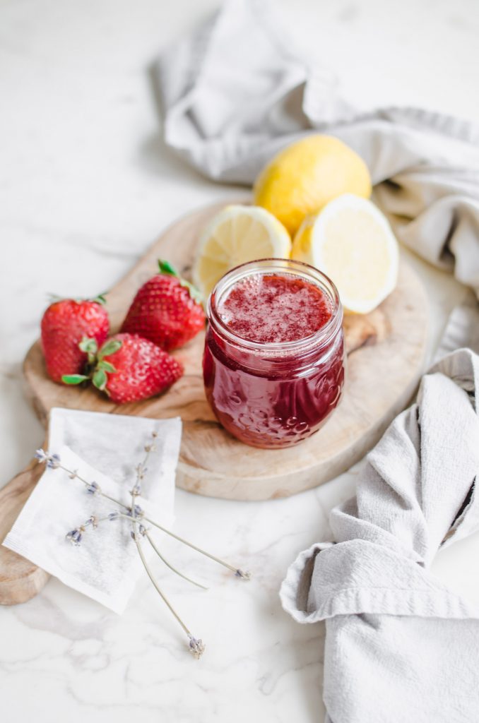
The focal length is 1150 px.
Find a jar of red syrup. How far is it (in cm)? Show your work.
Pixel: (274, 351)
Edge pixels: (271, 448), (277, 259)
Size in the image = √((277 - 271)² + (448 - 259)²) = 189 px
Physical size ≈ 9.4 cm
Distance from the camera = focal length · physical size / size in the image = 1150 · 9.4 / 189 = 57.2 cm
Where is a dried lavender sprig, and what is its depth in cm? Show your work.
Pixel: (147, 519)
Edge pixels: (38, 452), (249, 578)
Size in the image = √((249 - 38)² + (578 - 452)²) = 246 px
Physical size ≈ 12.0 cm
Distance from the camera = focal length · physical size / size in the image = 1150 · 12.0 / 246 = 56.1 cm
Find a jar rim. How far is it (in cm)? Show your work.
Pixel: (275, 268)
Edge pixels: (208, 299), (340, 310)
Size in the image = √((340 - 208)² + (310 - 299)²) = 132 px
Physical size ≈ 6.7 cm
Distance from the camera = focal length · physical size / size in the image = 1150 · 6.7 / 132 = 58.4 cm
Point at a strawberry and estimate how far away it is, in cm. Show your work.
Pixel: (129, 368)
Edge pixels: (63, 378), (181, 371)
Size in the image = √((181 - 63)² + (378 - 371)²) = 118 px
Physical size ≈ 6.3 cm
Distance from the camera = focal length · physical size / size in the image = 1150 · 6.3 / 118 = 61.4 cm
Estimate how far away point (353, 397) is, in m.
0.627
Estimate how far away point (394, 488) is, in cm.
55.4
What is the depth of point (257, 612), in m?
0.551
